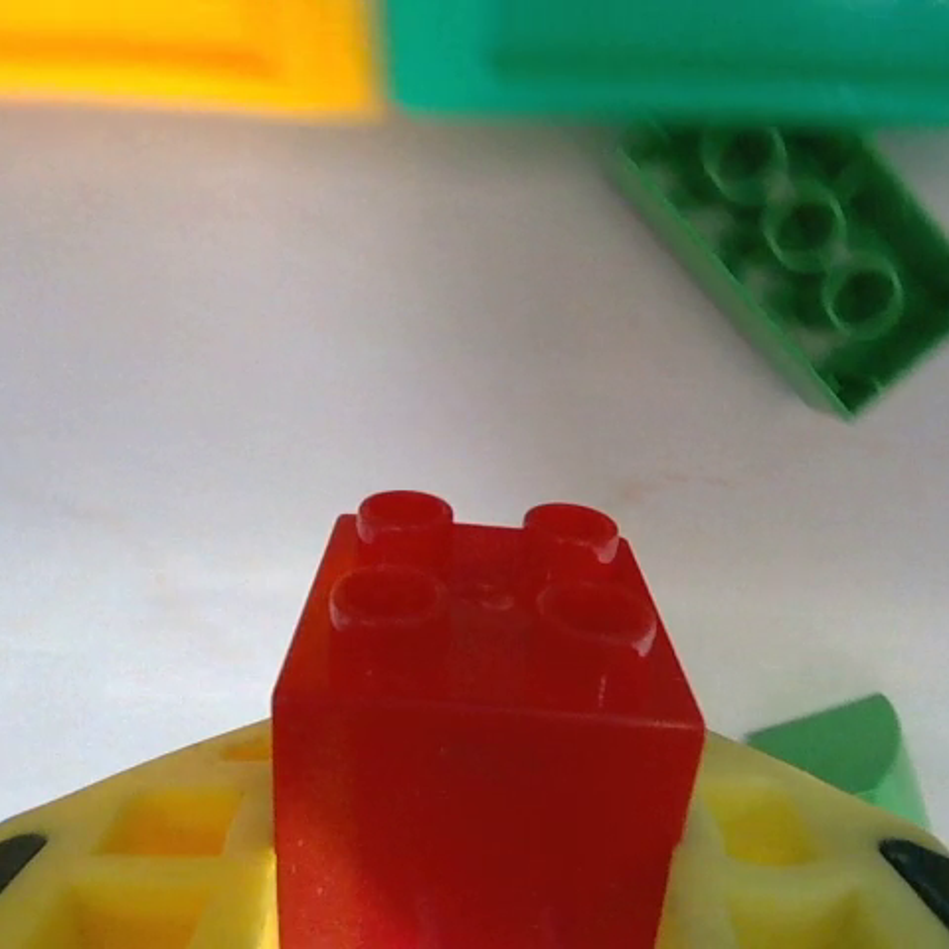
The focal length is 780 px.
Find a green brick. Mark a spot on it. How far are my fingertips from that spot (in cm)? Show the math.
Where the fingertips would meet: at (458, 752), depth ≈ 9.4 cm
Green brick: at (795, 226), depth ≈ 13.5 cm
Ahead = object depth − fingertip depth = 13.5 − 9.4 = 4.1 cm
Right of the fingertips ≈ 6.0 cm
Down from the fingertips ≈ -7.7 cm
Total distance = √(ahead² + right² + down²) = √(4.1² + 6.0² + (-7.7)²) = 10.6 cm
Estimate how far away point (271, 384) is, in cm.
16.6
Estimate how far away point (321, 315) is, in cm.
16.3
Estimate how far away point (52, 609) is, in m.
0.181
